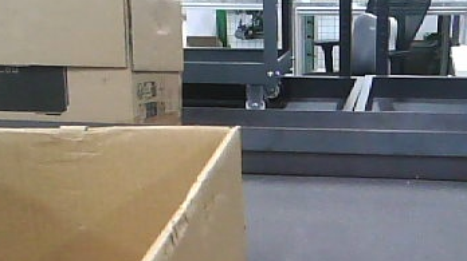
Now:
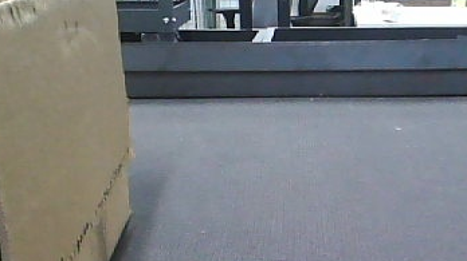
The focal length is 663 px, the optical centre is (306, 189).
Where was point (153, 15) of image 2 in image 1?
[259, 68]
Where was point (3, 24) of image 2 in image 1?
[167, 256]
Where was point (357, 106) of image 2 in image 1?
[453, 194]
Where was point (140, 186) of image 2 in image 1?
out of view
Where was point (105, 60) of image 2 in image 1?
[230, 206]
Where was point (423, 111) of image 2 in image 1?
out of view
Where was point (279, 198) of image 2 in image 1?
out of view
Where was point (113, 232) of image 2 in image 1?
out of view
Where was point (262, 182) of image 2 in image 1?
out of view
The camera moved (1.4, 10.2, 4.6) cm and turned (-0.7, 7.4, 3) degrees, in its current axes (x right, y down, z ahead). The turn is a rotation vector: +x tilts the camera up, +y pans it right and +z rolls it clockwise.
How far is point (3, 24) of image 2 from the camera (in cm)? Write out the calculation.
Match in image 1: (167, 256)
Lens distortion: small
With the camera's turn undone = (167, 256) rotated by (0.7, -7.4, -3) degrees = (79, 260)
Shift in y = 260 - 24 = 236 px
Pixels from centre = 260 - 189 = 71 px
Depth = (focal length * move down - pixels from centre * move ahead) / shift = (663 * 10.2 - 71 * 4.6) / 236 = (6762.6 - 326.6) / 236 = 6436 / 236 = 27.3 cm
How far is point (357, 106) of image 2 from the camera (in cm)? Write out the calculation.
Match in image 1: (453, 194)
Lens distortion: small
With the camera's turn undone = (453, 194) rotated by (0.7, -7.4, -3) degrees = (365, 181)
Shift in y = 181 - 106 = 75 px
Pixels from centre = 181 - 189 = -8 px
Depth = (focal length * move down - pixels from centre * move ahead) / shift = (663 * 10.2 - (-8) * 4.6) / 75 = (6762.6 - (-36.8)) / 75 = 6799.4 / 75 = 90.7 cm
